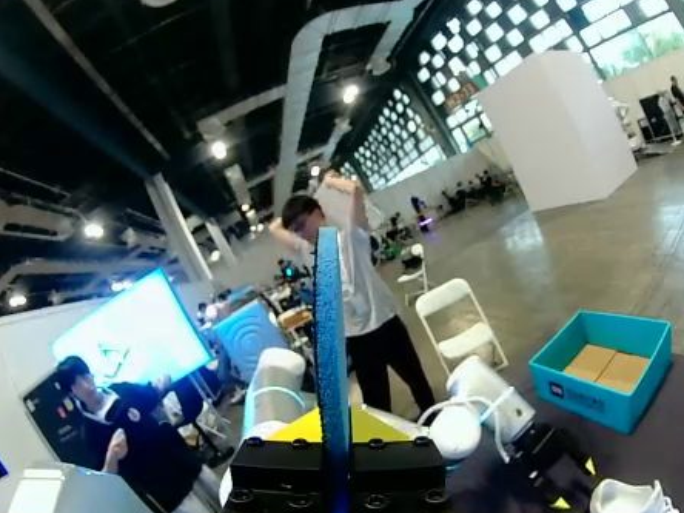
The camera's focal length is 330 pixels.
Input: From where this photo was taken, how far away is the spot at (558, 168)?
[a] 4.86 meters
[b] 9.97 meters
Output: a
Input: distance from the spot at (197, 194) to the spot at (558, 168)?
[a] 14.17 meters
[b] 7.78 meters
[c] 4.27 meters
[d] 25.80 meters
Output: b
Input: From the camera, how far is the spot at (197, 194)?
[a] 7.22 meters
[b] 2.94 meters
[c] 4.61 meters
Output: a
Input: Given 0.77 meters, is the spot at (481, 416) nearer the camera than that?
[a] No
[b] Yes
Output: b
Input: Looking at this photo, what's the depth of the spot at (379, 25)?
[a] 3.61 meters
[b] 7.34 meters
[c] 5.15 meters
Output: c
